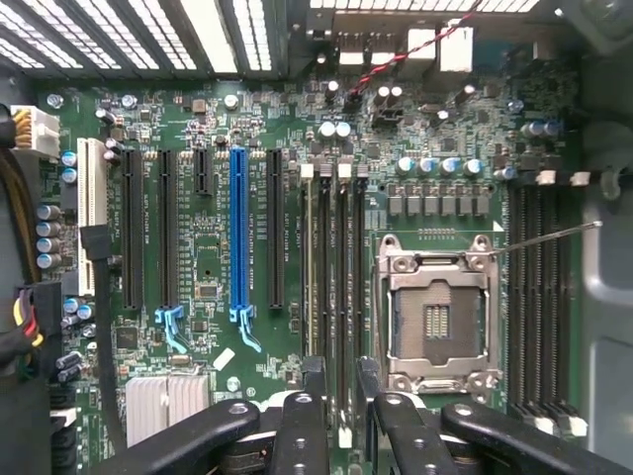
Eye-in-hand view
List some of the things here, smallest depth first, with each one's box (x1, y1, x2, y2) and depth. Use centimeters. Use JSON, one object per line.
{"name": "white PCI slot", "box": [77, 139, 108, 296], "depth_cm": 21.0}
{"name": "blue PCIe slot", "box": [229, 146, 261, 352], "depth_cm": 21.4}
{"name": "cylindrical capacitor", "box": [36, 222, 61, 238], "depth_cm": 21.5}
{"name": "cylindrical capacitor", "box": [37, 253, 62, 269], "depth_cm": 21.5}
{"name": "cylindrical capacitor", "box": [60, 150, 77, 167], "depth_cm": 21.5}
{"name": "cylindrical capacitor", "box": [37, 205, 61, 221], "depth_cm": 21.5}
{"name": "cylindrical capacitor", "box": [36, 238, 60, 253], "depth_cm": 21.5}
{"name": "cylindrical capacitor", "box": [61, 167, 78, 184], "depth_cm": 21.5}
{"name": "cylindrical capacitor", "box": [57, 365, 81, 383], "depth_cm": 21.6}
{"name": "cylindrical capacitor", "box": [76, 304, 94, 321], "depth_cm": 21.6}
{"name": "cylindrical capacitor", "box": [95, 108, 116, 126], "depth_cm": 21.7}
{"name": "black PCIe slot", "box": [158, 150, 179, 309], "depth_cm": 21.7}
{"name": "black RAM slot", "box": [194, 149, 214, 196], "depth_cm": 21.8}
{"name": "cylindrical capacitor", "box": [55, 351, 82, 370], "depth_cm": 22.0}
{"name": "black RAM slot", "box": [121, 150, 144, 311], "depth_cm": 22.0}
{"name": "black PCIe slot", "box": [266, 149, 285, 310], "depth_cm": 22.0}
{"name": "cylindrical capacitor", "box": [318, 121, 336, 139], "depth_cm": 22.2}
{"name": "cylindrical capacitor", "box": [439, 157, 459, 176], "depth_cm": 22.5}
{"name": "cylindrical capacitor", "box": [463, 158, 483, 177], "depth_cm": 22.6}
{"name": "silver CPU socket", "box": [374, 235, 501, 403], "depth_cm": 23.1}

